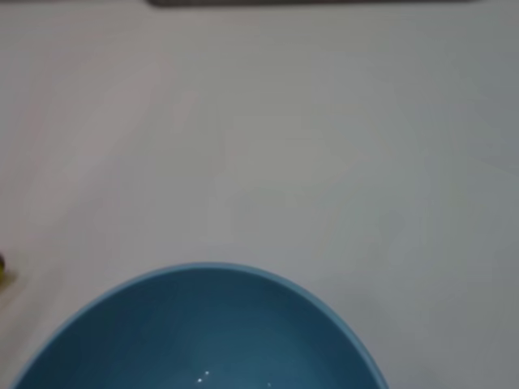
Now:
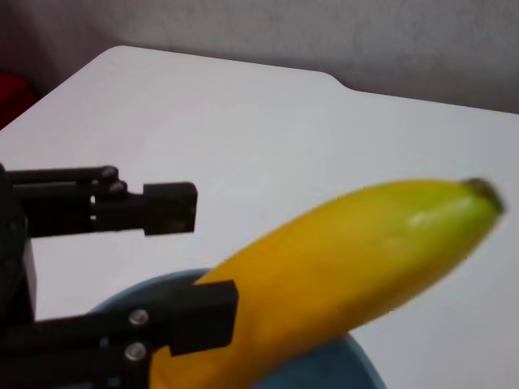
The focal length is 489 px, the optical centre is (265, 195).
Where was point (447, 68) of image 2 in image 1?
out of view
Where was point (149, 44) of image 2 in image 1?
out of view
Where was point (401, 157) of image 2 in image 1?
[198, 68]
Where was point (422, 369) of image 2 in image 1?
[203, 232]
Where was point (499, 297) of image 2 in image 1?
[271, 161]
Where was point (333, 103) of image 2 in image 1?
[140, 33]
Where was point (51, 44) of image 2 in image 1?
out of view
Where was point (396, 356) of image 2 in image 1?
[182, 228]
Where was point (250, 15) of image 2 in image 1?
out of view
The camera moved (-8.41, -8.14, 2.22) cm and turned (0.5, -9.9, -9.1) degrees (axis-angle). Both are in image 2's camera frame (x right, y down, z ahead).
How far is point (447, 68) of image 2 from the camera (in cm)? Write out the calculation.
Same point in image 1: out of view, so can't triangulate
Depth by eye ≈ 47.3 cm
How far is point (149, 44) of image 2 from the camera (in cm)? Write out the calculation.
Same point in image 1: out of view, so can't triangulate
Depth by eye ≈ 71.5 cm
